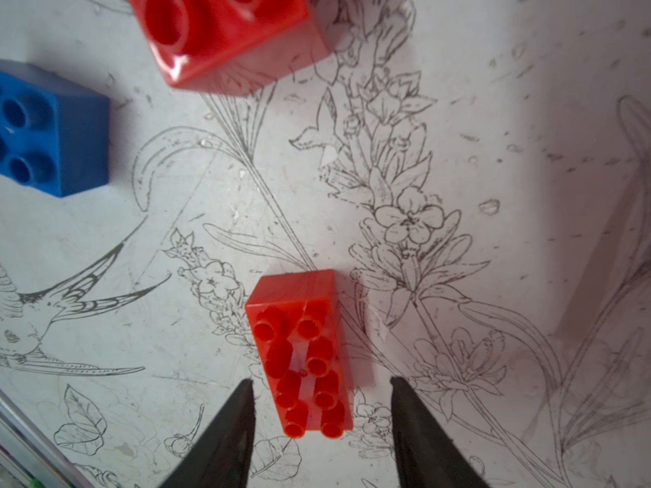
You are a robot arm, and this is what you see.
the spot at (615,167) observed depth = 3.4 inches.
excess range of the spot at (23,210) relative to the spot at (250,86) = 1.4 inches.
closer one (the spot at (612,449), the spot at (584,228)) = The spot at (584,228).
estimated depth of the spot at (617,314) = 4.2 inches.
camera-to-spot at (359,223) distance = 4.0 inches.
